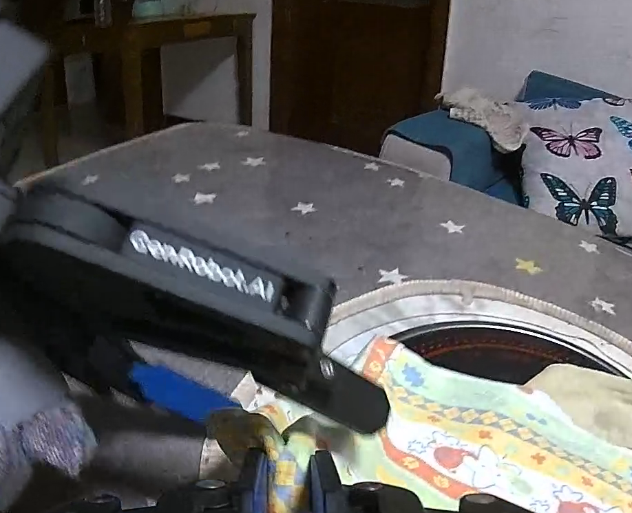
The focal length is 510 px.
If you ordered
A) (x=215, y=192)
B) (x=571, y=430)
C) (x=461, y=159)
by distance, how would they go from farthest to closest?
(x=461, y=159)
(x=215, y=192)
(x=571, y=430)

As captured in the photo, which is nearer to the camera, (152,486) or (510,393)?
(152,486)

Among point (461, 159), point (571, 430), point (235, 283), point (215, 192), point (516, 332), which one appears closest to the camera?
point (235, 283)

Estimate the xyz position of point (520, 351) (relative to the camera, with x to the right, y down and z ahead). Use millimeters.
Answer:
(137, 59, 320)

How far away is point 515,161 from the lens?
1.469 m

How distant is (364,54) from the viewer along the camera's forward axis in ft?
7.263

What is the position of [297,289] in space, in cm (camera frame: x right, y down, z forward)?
(-0.4, 0.8, 12.5)

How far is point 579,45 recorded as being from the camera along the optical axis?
1.583m

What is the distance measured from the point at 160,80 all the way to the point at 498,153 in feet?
6.967

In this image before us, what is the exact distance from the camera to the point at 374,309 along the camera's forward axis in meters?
0.345

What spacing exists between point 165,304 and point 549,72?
194.4cm

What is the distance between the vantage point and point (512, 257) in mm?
427

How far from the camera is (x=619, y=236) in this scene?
4.045ft

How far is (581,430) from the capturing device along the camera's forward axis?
0.231 m

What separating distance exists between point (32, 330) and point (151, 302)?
0.157 ft

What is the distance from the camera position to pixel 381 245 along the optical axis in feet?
1.387

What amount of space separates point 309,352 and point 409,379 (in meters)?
0.157

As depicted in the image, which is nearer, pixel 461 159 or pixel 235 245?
pixel 235 245

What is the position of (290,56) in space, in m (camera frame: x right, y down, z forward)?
(-0.108, -0.968, 2.339)

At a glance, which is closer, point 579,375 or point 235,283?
point 235,283

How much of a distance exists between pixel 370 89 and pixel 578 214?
1268mm

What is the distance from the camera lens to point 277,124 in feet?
8.274

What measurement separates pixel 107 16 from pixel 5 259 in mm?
2535
